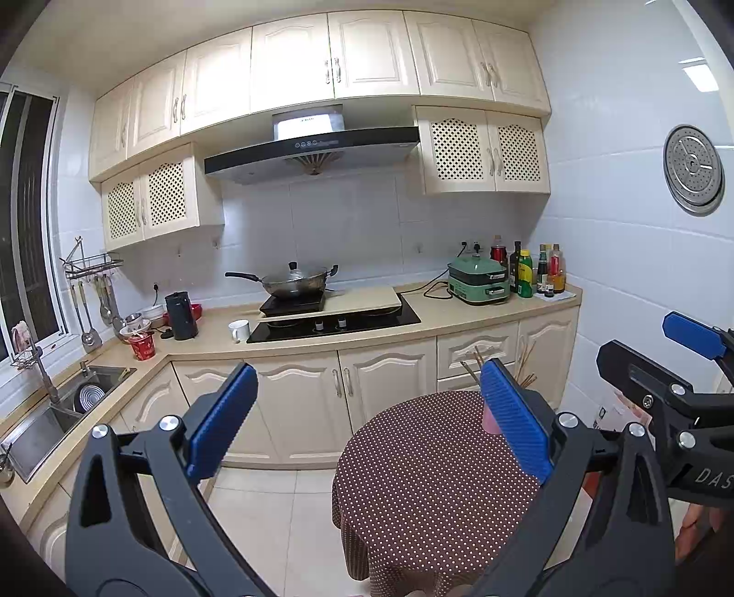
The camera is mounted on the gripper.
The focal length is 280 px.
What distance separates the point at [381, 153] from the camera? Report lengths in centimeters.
The camera is 118.4 centimeters from the point at [381, 153].
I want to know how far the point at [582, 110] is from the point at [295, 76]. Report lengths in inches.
About 51.4 inches, straight-line.
